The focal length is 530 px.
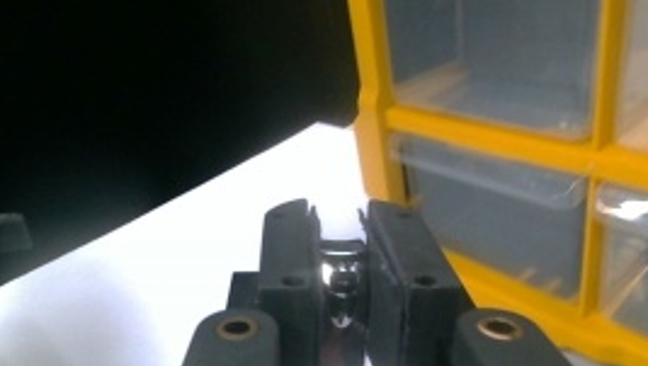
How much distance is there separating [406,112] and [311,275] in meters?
0.234

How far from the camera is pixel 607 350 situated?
0.260 metres

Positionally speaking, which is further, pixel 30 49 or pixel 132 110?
pixel 132 110

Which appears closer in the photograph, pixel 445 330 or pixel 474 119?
pixel 445 330

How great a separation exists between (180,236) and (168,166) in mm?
903

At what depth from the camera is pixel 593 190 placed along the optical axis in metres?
0.237

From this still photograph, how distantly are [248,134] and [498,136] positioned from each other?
1.249 meters

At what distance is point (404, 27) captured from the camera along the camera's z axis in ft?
0.941

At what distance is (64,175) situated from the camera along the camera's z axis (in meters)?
1.158

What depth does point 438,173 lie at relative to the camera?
11.72 inches

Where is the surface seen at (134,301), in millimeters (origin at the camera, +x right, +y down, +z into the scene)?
(-146, 92, 394)

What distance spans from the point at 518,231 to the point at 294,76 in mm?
1304

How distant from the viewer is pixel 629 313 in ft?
0.842

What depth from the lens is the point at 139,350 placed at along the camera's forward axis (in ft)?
1.134

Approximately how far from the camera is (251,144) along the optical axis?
1481 millimetres

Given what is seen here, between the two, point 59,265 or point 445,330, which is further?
point 59,265

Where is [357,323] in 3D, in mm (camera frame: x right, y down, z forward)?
(6, 25, 94)

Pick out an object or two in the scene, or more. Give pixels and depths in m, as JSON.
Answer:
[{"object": "yellow drawer organizer", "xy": [632, 166], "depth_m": 0.219}]
